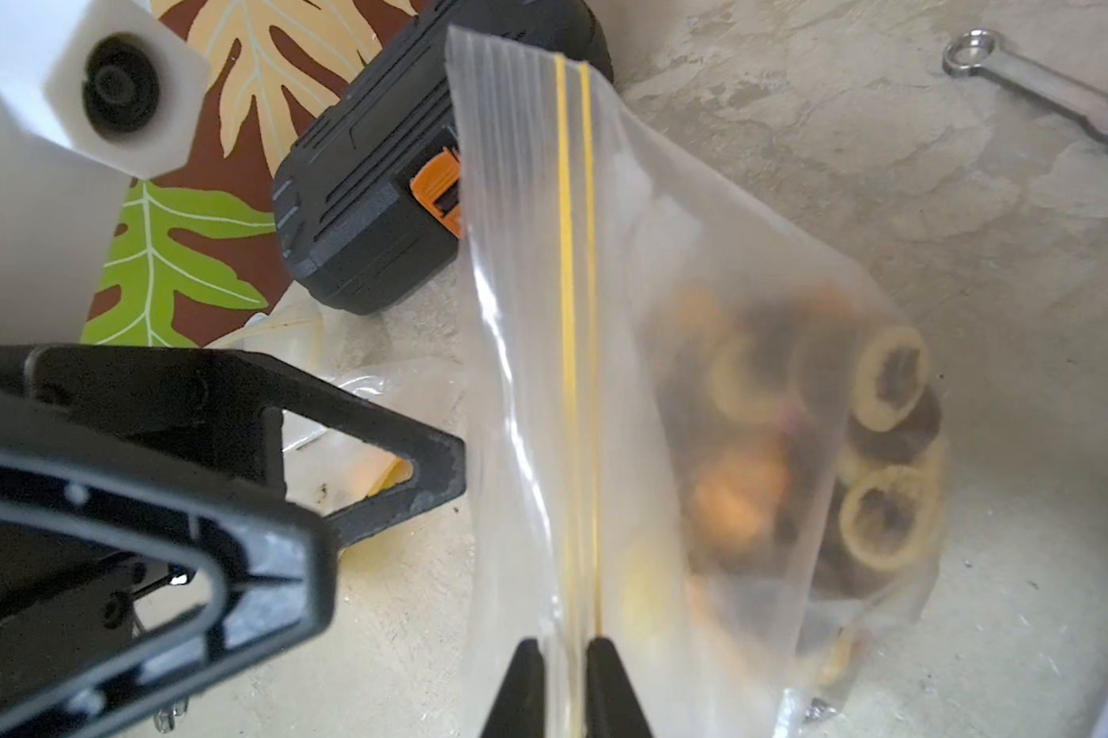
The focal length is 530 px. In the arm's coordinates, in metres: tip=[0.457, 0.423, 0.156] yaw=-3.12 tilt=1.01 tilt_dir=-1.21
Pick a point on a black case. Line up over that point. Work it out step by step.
Black case: pixel (366, 243)
Where the gripper would land: (733, 661)
Error right in the picture ~ -0.180 m
Error up in the picture ~ 0.211 m
Picture right, in the arm's axes = (cos(yaw), sin(yaw)) = (cos(-3.12), sin(-3.12)) = (-1.000, -0.022)
Picture up, in the arm's axes = (-sin(yaw), cos(yaw)) = (0.022, -1.000)
Move = error right * picture right + error up * picture up = -0.180 * (-1.000, -0.022) + 0.211 * (0.022, -1.000) = (0.185, -0.207) m
Goal = tip + move = (0.457, 0.423) + (0.185, -0.207) = (0.642, 0.216) m
Length of the move = sqrt(0.185**2 + (-0.207)**2) = 0.278 m
Already lined up (within 0.02 m)? 0.278 >= 0.02, so no
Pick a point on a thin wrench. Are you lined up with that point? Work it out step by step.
Thin wrench: pixel (1067, 96)
Where the gripper would land: (733, 661)
Error right in the picture ~ 0.158 m
Error up in the picture ~ 0.188 m
Picture right, in the arm's axes = (cos(yaw), sin(yaw)) = (cos(-3.12), sin(-3.12)) = (-1.000, -0.022)
Picture up, in the arm's axes = (-sin(yaw), cos(yaw)) = (0.022, -1.000)
Move = error right * picture right + error up * picture up = 0.158 * (-1.000, -0.022) + 0.188 * (0.022, -1.000) = (-0.154, -0.191) m
Goal = tip + move = (0.457, 0.423) + (-0.154, -0.191) = (0.303, 0.232) m
Length of the move = sqrt((-0.154)**2 + (-0.191)**2) = 0.245 m
Lined up (within 0.02 m)? 0.245 >= 0.02, so no
